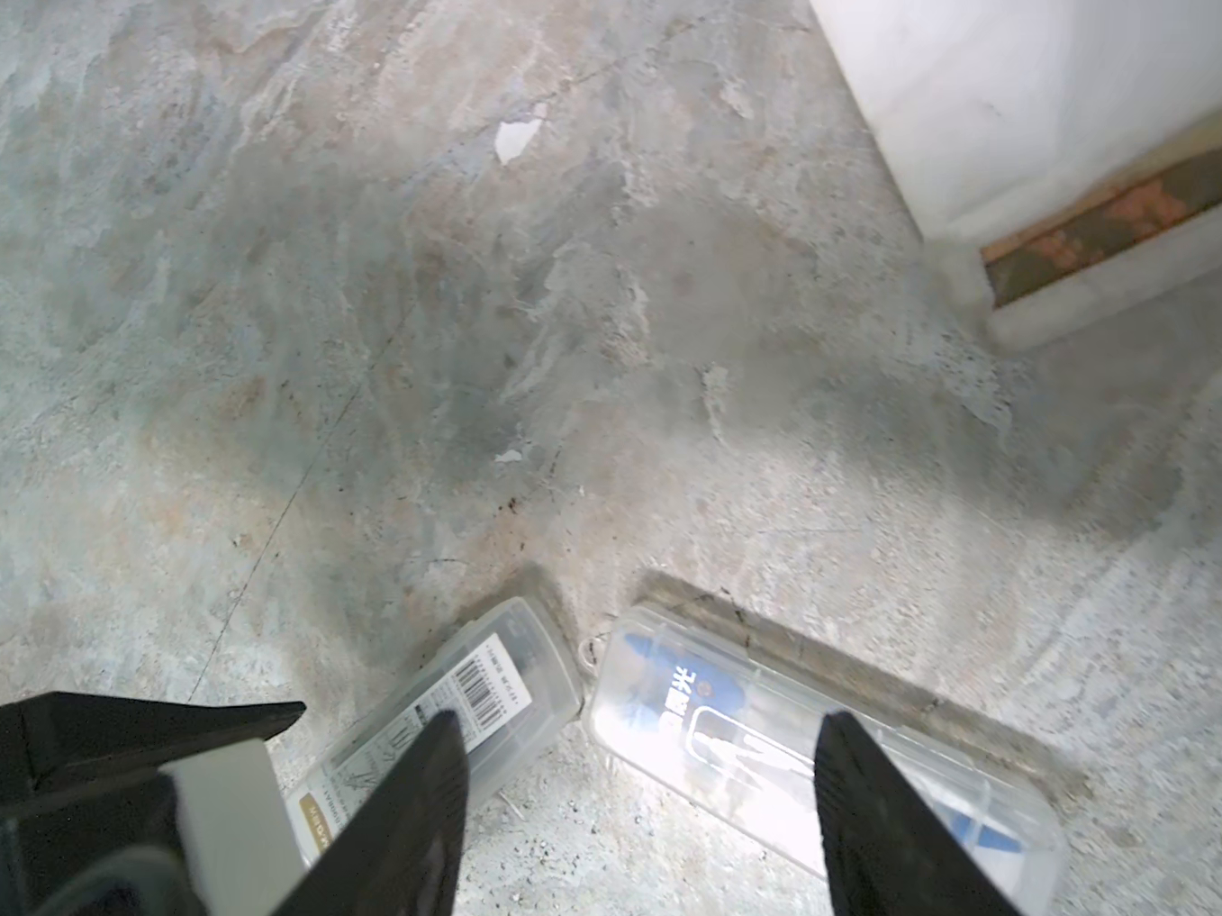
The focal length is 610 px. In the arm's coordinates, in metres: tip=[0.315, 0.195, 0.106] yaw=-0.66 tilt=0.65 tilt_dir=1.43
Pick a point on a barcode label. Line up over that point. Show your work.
Barcode label: pixel (480, 688)
Spot straight below the gripper: (744, 608)
Error right in the image: about -0.084 m
Error up in the image: about -0.027 m
Image right, in the arm's axes = (cos(yaw), sin(yaw)) = (cos(-0.66), sin(-0.66)) = (0.790, -0.613)
Image up, in the arm's axes = (-sin(yaw), cos(yaw)) = (0.613, 0.790)
Move = error right * image right + error up * image up = -0.084 * (0.790, -0.613) + (-0.027) * (0.613, 0.790) = (-0.083, 0.030) m
New position = tip + move = (0.315, 0.195) + (-0.083, 0.030) = (0.232, 0.225) m
Length of the move = sqrt((-0.083)^2 + 0.030^2) = 0.088 m
Lined up before the move (within 0.02 m)? 0.088 >= 0.02, so no
